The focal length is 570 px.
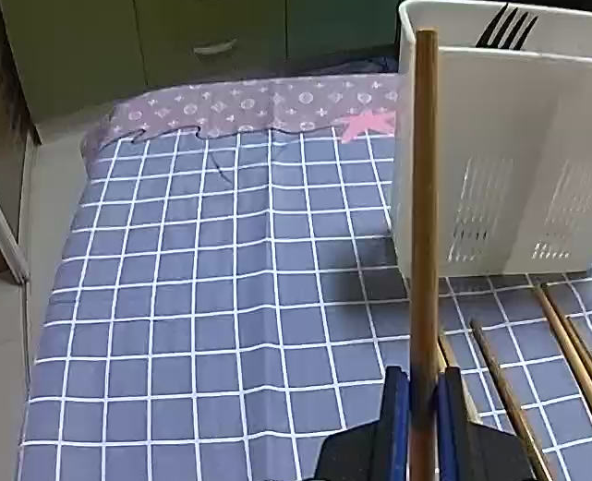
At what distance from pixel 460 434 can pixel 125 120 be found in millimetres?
472

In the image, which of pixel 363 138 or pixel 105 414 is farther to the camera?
pixel 363 138

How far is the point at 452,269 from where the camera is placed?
34.0 centimetres

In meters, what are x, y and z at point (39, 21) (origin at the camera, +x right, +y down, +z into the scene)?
(-0.800, -0.637, 1.495)

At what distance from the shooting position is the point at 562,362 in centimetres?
29.6

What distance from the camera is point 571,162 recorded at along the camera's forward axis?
273mm

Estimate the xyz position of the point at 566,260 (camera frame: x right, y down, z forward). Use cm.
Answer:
(17.1, 1.3, 33.3)

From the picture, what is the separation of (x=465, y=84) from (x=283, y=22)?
1674 millimetres

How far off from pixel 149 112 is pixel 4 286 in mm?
1091

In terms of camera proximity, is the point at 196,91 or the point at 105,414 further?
the point at 196,91

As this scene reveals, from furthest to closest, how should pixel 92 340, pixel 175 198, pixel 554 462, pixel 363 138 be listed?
pixel 363 138 > pixel 175 198 > pixel 92 340 > pixel 554 462

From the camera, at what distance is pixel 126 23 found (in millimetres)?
1604

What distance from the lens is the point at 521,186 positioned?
0.942 feet

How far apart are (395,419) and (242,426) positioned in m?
0.203

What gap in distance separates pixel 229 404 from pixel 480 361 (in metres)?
0.142

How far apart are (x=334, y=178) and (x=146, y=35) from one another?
4.783ft

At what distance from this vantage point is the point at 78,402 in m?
0.299

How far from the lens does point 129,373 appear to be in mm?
313

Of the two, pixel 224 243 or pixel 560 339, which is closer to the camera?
pixel 560 339

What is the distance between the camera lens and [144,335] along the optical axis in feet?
1.088

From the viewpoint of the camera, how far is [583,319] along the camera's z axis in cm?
31.5

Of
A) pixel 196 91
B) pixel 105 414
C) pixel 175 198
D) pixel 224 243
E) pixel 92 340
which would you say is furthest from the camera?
pixel 196 91

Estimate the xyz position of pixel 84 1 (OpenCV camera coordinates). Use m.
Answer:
(-0.659, -0.693, 1.506)
